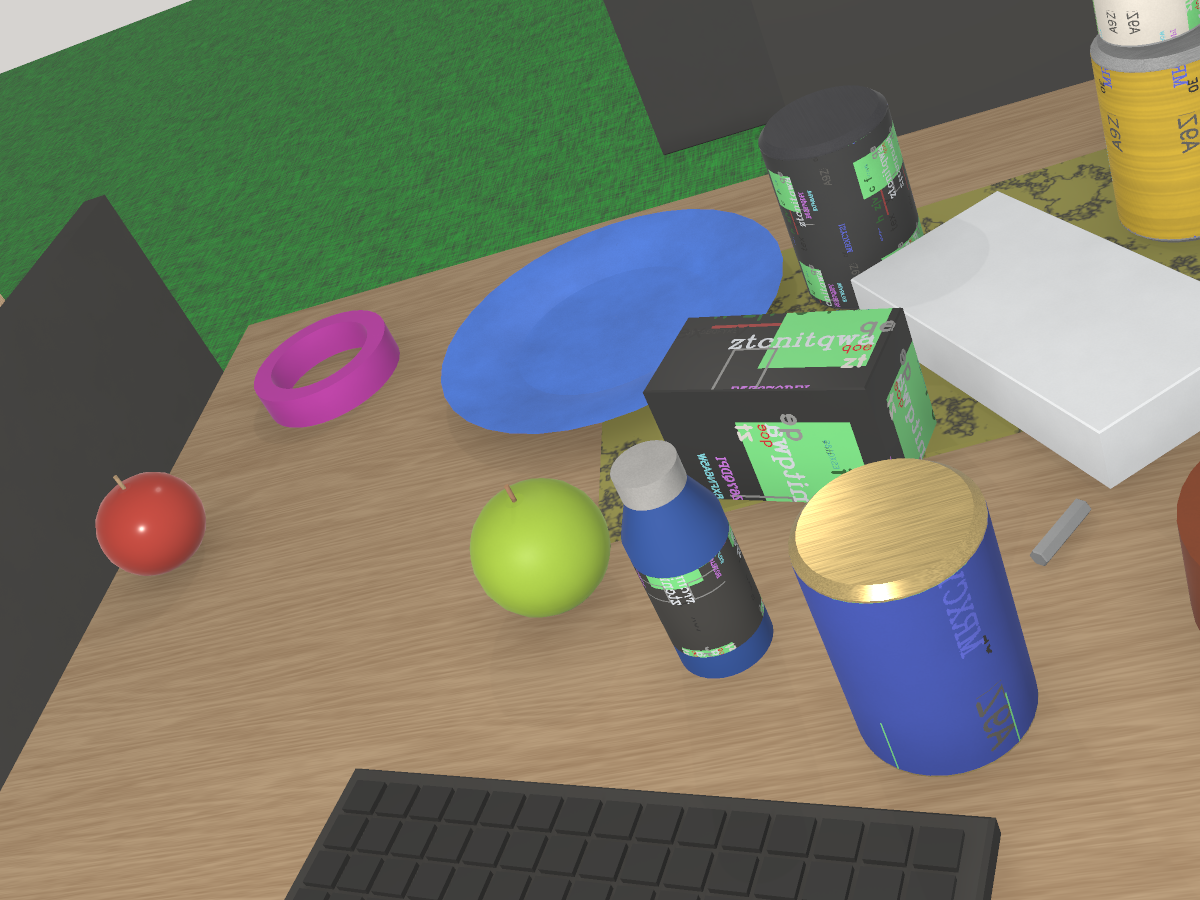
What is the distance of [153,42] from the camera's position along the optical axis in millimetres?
5125

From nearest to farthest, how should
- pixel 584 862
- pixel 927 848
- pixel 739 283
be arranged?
pixel 927 848, pixel 584 862, pixel 739 283

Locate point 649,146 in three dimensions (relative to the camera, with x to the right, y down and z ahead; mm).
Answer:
(102, -624, 2786)

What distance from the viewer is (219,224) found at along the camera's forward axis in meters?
3.375

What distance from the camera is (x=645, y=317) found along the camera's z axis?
34.32 inches

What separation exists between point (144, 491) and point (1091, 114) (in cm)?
64.3

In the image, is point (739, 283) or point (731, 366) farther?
point (739, 283)

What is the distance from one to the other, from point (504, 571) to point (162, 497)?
0.935 ft

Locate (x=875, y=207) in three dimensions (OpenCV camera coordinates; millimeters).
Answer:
(153, -135, 754)

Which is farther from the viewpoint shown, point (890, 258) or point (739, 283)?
point (739, 283)

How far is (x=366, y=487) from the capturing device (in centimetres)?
85.4

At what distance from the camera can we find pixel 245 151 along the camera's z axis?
373.3 centimetres

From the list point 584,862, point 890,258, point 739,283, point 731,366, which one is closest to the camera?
point 584,862

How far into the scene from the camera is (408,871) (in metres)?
0.579

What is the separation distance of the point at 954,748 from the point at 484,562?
0.815 ft

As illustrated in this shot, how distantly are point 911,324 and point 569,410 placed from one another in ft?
0.685

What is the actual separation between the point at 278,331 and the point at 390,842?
0.573 meters

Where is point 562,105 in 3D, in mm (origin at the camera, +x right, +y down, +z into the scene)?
(-87, -795, 3131)

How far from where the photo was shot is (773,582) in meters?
0.654

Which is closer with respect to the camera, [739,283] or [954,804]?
[954,804]

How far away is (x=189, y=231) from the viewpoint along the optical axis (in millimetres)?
3417

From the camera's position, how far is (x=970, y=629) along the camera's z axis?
0.487m

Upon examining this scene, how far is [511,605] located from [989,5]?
1.650m
